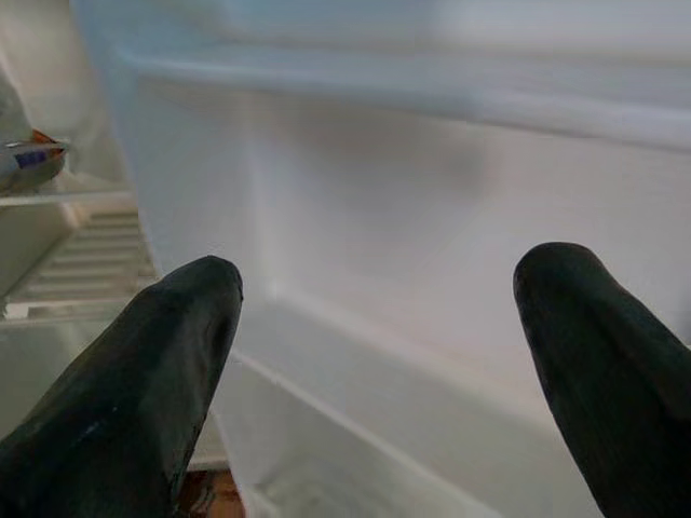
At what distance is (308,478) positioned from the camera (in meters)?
0.470

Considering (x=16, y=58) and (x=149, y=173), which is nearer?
(x=149, y=173)

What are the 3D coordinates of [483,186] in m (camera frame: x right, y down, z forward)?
(0.061, -0.031, 0.190)

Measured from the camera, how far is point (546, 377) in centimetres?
8.6

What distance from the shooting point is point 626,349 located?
63 millimetres

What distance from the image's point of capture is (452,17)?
0.165 meters

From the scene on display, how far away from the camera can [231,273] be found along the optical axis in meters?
0.095

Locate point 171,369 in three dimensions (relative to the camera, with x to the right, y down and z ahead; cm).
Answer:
(-2.7, 1.7, 6.6)

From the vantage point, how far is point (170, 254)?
26.4 cm

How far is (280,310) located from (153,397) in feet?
0.887

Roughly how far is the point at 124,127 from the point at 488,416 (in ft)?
0.830

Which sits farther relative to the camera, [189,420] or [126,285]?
[126,285]

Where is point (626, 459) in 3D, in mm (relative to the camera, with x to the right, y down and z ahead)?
(42, 30, 64)

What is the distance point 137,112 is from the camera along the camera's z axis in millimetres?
218

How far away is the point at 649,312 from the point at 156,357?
0.256ft

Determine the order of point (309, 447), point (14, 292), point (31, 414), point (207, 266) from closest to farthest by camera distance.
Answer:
point (31, 414), point (207, 266), point (309, 447), point (14, 292)

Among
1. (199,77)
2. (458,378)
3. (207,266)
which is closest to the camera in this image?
(207,266)

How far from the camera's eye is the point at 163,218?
25.1cm

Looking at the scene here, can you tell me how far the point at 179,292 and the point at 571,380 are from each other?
2.78 inches

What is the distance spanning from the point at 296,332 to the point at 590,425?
0.256m

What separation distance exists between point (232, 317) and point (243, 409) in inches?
11.89

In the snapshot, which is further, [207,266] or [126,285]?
[126,285]

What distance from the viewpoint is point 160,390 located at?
63 millimetres
